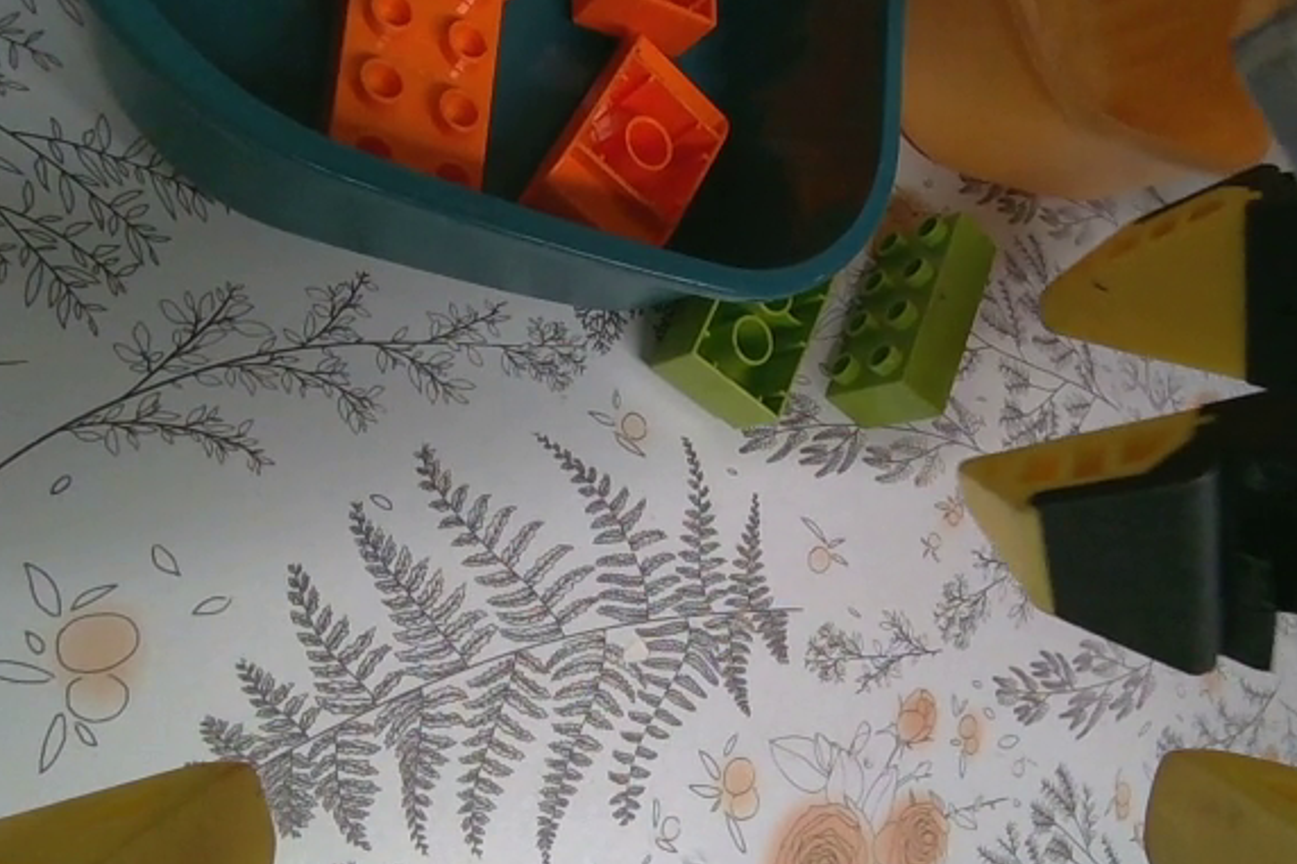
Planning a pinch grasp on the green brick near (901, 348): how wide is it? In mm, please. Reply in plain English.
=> The green brick near (901, 348) is roughly 37 mm across.
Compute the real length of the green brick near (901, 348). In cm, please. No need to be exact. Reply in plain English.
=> The real-world length of the green brick near (901, 348) comes to approximately 7 cm.
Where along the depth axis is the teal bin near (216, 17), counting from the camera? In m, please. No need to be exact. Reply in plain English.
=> The distance between the lens and the teal bin near (216, 17) is 0.18 m.
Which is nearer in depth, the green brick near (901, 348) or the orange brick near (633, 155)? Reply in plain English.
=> Depth-wise, of the green brick near (901, 348) and the orange brick near (633, 155), the nearer is the orange brick.
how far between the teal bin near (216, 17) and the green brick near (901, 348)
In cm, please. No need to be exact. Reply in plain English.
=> The direct distance between the teal bin near (216, 17) and the green brick near (901, 348) works out to 18 cm.
